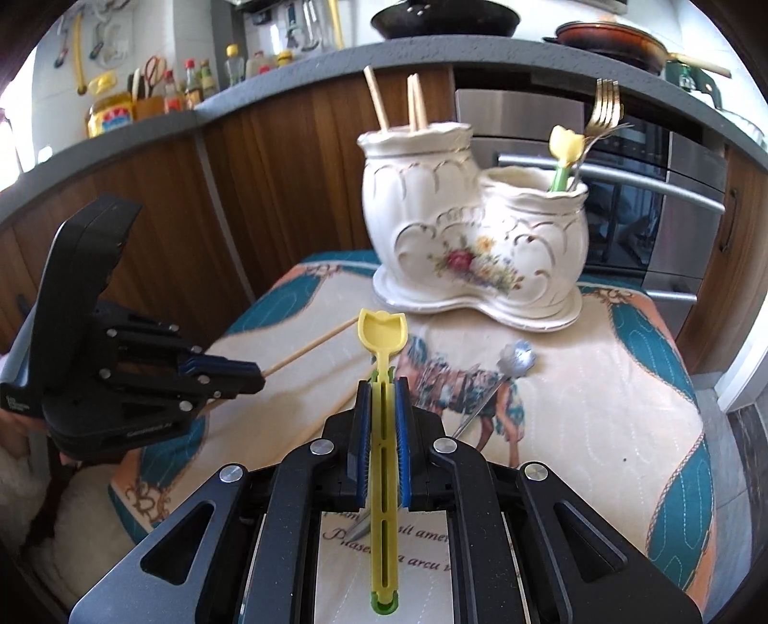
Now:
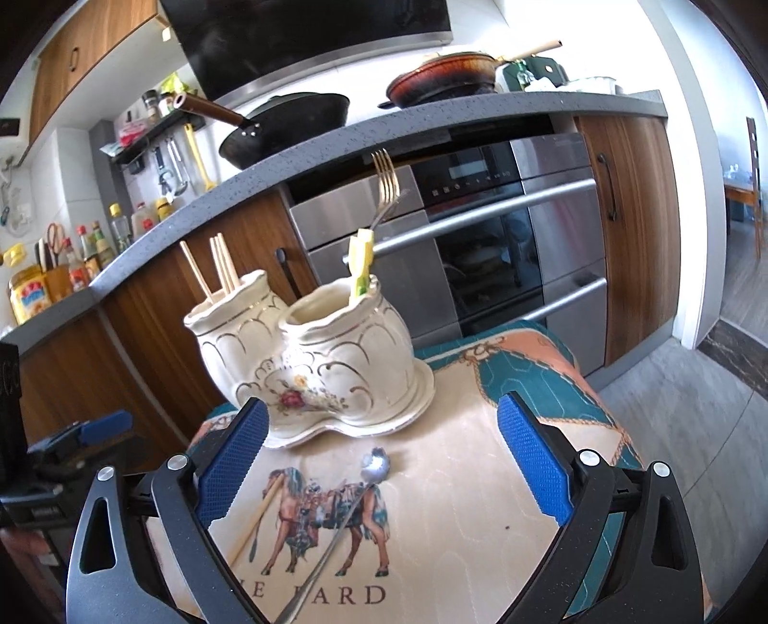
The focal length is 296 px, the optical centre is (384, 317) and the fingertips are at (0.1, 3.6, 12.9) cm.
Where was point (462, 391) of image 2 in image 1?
[596, 322]
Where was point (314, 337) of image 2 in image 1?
[527, 204]
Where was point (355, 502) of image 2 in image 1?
[490, 391]
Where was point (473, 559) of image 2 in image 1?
[596, 479]
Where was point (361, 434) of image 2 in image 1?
[511, 322]
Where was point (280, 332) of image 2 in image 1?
[479, 188]
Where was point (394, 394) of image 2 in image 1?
[558, 296]
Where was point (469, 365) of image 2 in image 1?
[603, 302]
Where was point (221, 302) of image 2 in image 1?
[429, 131]
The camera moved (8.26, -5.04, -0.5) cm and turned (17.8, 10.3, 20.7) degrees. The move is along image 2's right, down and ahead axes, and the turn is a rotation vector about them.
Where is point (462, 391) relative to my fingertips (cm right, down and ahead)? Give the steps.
Match in image 1: (596, 322)
Lens distortion: too large to triangulate
Estimated depth ≈ 24.7 cm
Right of the camera ≈ 6.8 cm
Down from the camera ≈ 6.5 cm
Offset = (right, down, depth) - fingertips = (6.8, 6.5, 24.7) - (0.1, 3.6, 12.9) = (6.7, 2.9, 11.8) cm
Would the fingertips close on that exact spot? no
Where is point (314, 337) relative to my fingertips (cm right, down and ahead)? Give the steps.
Match in image 1: (527, 204)
Lens distortion: too large to triangulate
Estimated depth ≈ 18.9 cm
Right of the camera = (x - centre x) * depth / focal length = (314 - 384) * 18.9 / 296 = -4.5 cm
Down from the camera = (y - centre y) * depth / focal length = (337 - 317) * 18.9 / 296 = 1.3 cm
Offset = (right, down, depth) - fingertips = (-4.5, 1.3, 18.9) - (0.1, 3.6, 12.9) = (-4.6, -2.3, 6.0) cm
Would the fingertips close on that exact spot? no
